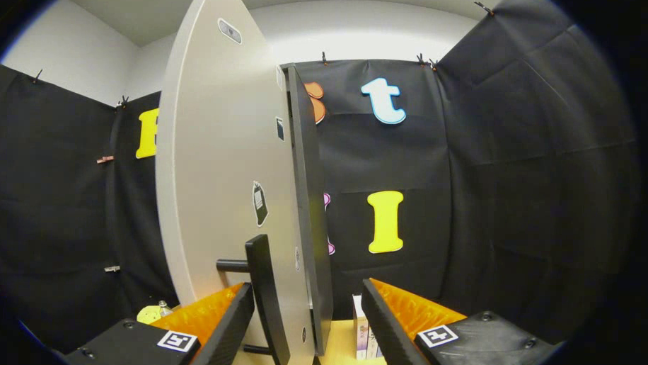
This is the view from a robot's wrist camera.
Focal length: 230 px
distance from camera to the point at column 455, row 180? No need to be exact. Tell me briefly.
Somewhere near 892 millimeters.
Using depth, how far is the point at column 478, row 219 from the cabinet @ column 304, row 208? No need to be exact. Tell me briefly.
Around 727 millimeters.
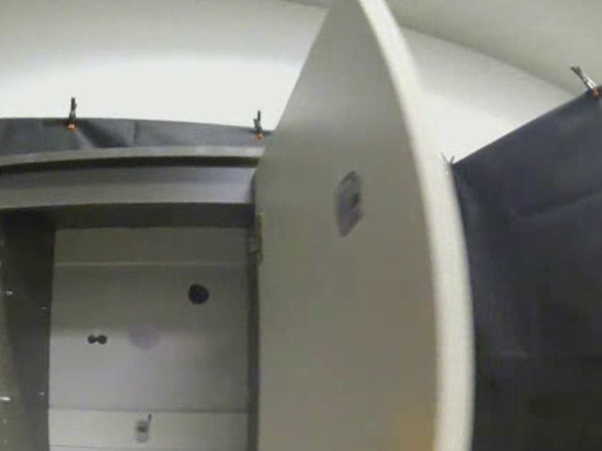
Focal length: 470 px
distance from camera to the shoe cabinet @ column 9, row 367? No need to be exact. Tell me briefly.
Somewhere near 494 millimeters.
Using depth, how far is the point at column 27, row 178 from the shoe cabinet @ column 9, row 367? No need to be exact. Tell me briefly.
Around 290 millimeters.
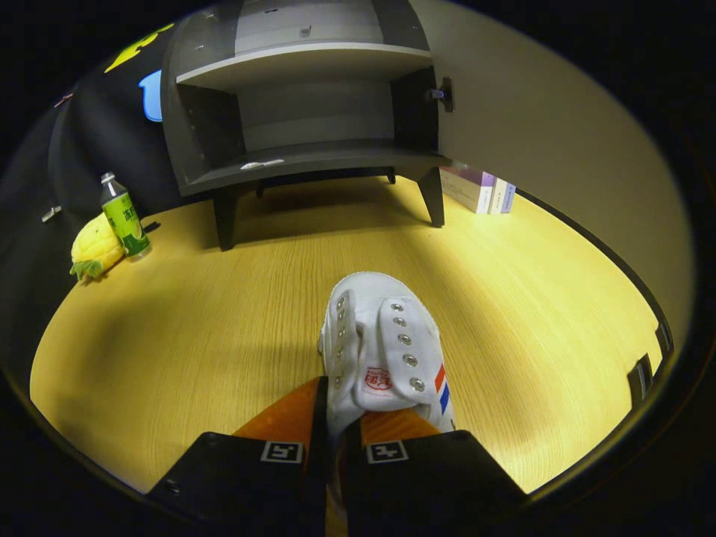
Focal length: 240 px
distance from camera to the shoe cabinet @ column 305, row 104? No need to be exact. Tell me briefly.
Somewhere near 404 millimeters.
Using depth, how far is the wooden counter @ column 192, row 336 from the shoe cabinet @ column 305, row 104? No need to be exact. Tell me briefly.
Around 535 millimeters.
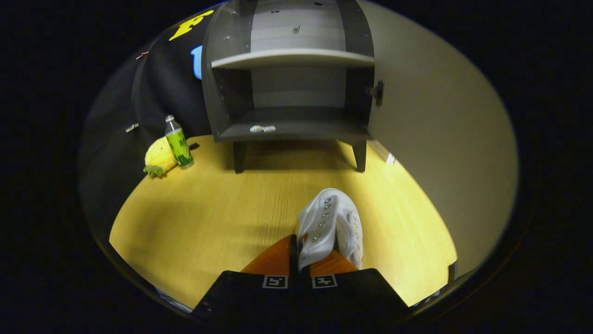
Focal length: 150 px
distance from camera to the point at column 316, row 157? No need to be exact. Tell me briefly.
Somewhere near 422 millimeters.
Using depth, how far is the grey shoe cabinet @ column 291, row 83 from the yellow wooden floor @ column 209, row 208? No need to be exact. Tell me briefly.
Around 507 millimeters.
